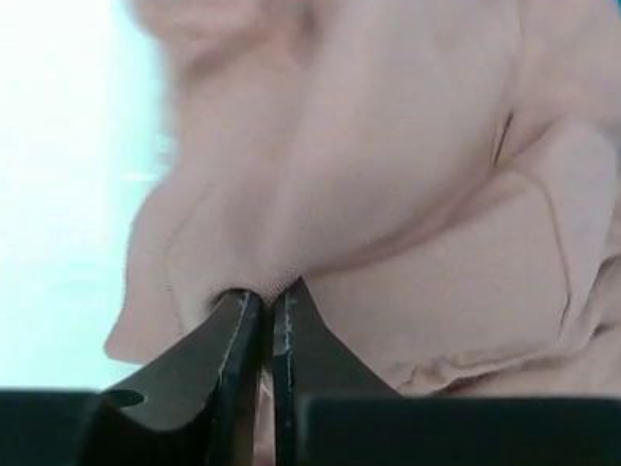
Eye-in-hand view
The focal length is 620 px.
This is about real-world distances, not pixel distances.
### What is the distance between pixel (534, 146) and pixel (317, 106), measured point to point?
about 6.7 cm

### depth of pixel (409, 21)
about 17.5 cm

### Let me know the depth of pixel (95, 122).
about 31.7 cm

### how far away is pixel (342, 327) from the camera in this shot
about 16.5 cm

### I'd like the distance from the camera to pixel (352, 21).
about 17.3 cm

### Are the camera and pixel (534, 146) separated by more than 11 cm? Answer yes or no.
yes

